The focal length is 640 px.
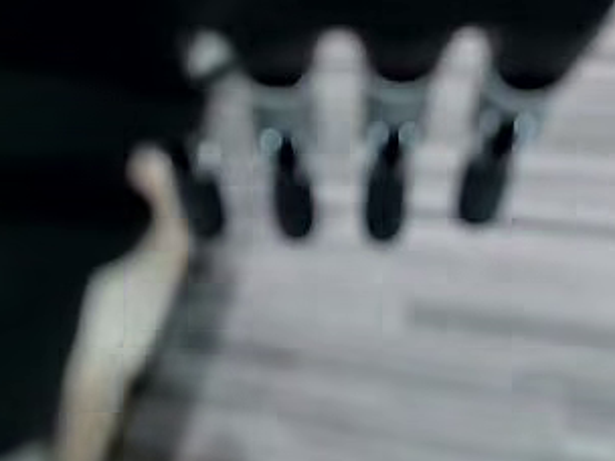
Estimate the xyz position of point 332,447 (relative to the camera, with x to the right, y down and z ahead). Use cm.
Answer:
(2.3, 19.9, 56.3)

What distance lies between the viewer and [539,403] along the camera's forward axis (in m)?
0.532

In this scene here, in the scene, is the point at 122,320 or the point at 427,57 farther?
the point at 122,320

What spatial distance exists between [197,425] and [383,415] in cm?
18.9

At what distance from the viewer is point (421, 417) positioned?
0.555 m

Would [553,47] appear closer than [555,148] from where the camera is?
Yes

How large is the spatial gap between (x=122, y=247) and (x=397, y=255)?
0.592m

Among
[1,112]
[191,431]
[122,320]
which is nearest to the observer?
[1,112]

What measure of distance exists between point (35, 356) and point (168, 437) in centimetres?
57.0

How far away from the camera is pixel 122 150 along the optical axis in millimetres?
82

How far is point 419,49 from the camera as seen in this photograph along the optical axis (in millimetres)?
91

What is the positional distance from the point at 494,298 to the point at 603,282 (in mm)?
100

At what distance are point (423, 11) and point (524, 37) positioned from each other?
0.046ft

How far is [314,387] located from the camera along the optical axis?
0.606m

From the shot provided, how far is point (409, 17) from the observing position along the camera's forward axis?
0.277 ft

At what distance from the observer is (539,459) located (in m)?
0.503

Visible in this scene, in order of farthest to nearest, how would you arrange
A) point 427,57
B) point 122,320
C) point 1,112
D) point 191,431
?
point 122,320 > point 191,431 > point 427,57 > point 1,112

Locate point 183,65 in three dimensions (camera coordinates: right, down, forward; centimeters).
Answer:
(-1.4, -1.9, 8.0)

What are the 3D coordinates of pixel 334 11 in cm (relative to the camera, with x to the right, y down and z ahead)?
(0.4, -2.6, 8.4)

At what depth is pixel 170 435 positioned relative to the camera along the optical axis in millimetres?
621

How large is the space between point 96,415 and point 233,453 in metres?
0.158

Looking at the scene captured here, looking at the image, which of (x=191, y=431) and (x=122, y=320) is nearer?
(x=191, y=431)

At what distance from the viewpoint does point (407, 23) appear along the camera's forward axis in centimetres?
8.5
